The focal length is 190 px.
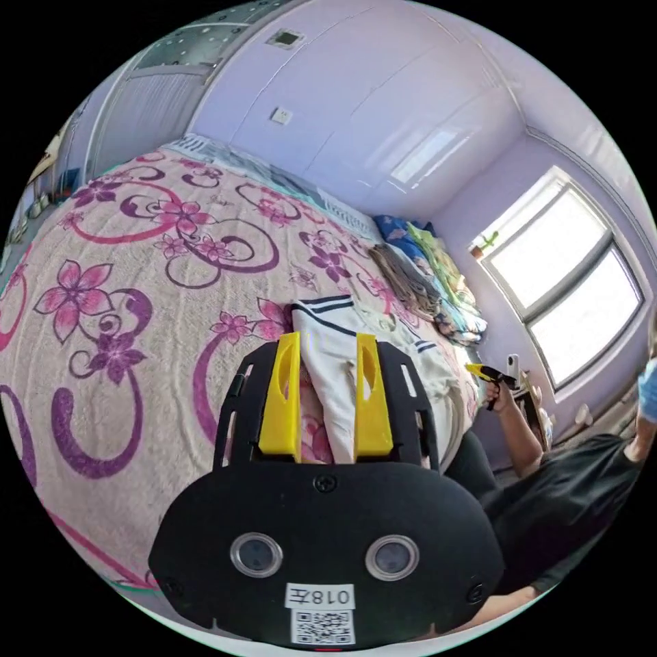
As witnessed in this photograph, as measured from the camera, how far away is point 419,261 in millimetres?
1086

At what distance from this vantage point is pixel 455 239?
55.98 inches

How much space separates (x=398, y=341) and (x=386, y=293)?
25.5 centimetres

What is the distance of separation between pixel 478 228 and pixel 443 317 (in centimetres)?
117.3

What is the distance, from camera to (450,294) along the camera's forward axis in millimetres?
1004

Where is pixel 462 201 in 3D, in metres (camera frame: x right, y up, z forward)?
(1.281, 1.280, 1.329)

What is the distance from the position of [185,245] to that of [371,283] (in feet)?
1.924

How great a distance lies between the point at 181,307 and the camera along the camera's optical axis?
213 millimetres

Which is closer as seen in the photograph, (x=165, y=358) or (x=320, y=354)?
(x=165, y=358)

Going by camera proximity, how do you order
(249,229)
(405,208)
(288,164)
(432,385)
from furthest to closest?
(405,208) > (288,164) > (432,385) > (249,229)

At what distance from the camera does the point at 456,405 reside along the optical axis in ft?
1.830

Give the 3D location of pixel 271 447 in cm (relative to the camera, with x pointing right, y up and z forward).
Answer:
(-2.1, -4.1, 6.0)

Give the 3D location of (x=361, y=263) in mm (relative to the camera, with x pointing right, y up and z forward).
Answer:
(118, 277, 719)

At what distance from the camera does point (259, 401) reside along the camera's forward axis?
2.99 inches

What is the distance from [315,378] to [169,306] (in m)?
0.235

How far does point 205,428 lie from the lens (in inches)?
6.27

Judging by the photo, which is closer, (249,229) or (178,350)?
(178,350)

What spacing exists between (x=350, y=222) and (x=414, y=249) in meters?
0.466

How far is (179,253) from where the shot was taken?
25.0cm

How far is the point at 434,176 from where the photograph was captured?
3.902 ft

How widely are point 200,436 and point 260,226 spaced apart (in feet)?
1.568

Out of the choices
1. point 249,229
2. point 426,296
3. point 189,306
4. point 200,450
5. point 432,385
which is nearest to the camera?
point 200,450

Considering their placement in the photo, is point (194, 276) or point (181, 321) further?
point (194, 276)
